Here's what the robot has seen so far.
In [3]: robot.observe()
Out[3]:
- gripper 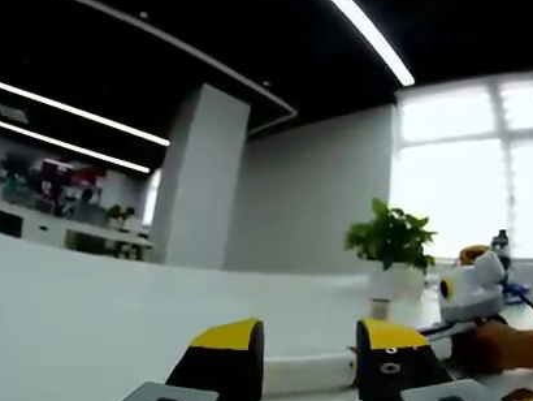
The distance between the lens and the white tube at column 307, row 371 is 0.2 m.
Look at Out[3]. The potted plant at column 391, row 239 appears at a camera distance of 0.9 m.
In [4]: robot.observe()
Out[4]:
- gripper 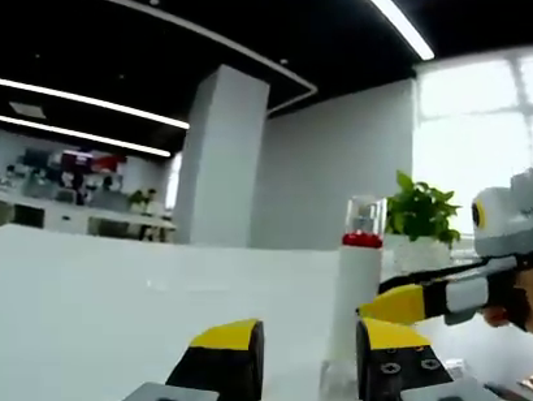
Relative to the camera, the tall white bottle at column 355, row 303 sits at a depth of 0.2 m.
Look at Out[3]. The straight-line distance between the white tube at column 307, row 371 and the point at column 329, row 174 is 2.8 m.
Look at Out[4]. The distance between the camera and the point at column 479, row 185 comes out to 1.7 m.
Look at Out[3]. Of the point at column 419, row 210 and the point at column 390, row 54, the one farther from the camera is the point at column 419, row 210.
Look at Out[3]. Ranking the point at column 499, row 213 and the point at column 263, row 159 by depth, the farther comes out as the point at column 263, row 159.
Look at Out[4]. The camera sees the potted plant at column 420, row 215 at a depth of 0.9 m.
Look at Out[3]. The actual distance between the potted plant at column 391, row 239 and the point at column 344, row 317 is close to 0.5 m.
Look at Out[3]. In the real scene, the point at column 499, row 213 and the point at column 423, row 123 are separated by 1.1 m, point to point.
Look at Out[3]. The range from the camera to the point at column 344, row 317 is 0.6 m.
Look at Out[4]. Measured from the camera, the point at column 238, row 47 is 2.5 m away.
